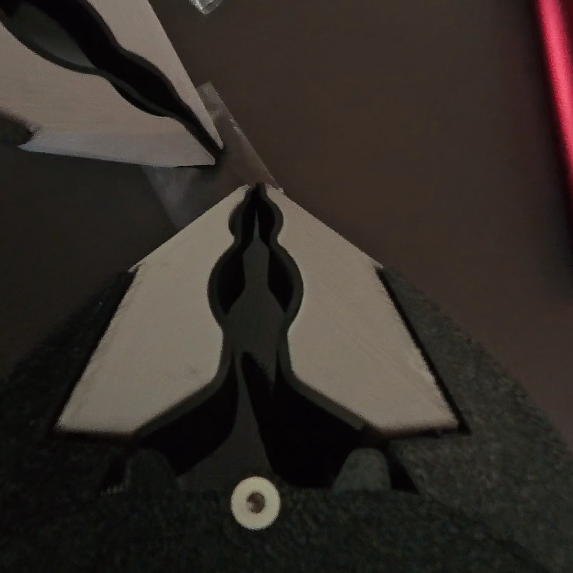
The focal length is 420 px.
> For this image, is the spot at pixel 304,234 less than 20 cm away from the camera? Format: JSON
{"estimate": true}
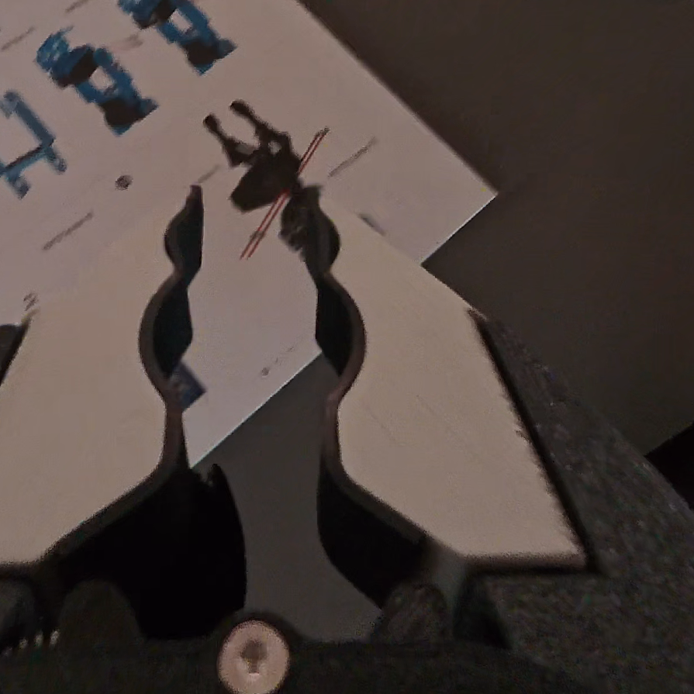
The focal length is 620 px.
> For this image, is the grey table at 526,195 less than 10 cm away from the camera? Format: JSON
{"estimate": false}
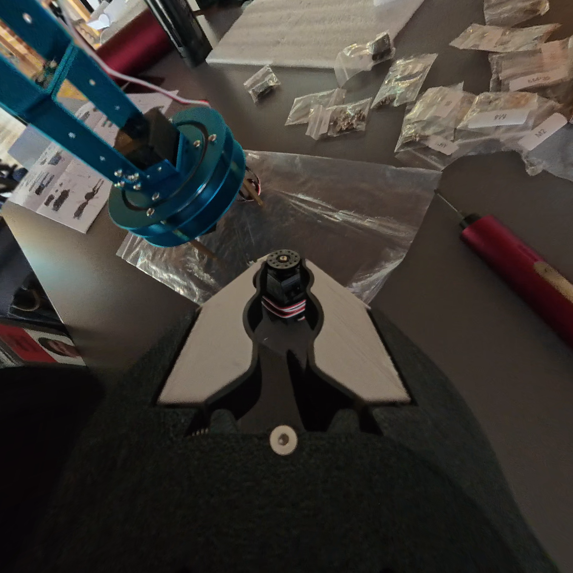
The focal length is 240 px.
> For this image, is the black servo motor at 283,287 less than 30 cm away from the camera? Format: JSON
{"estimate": true}
